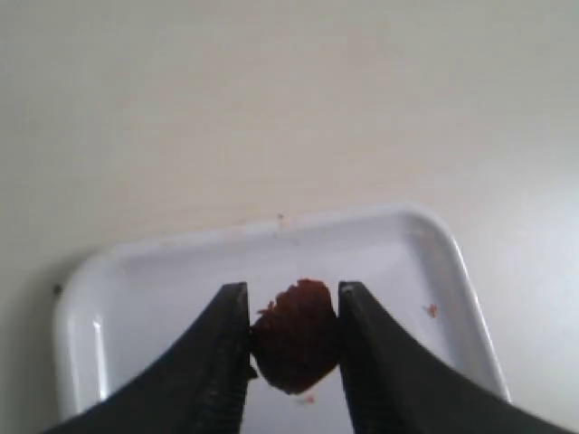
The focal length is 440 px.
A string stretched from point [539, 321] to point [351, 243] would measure 12.5 cm.
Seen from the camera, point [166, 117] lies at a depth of 23.2 cm.
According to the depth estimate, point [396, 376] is 7.3 cm from the camera.
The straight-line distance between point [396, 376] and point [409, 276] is 17.7 cm.
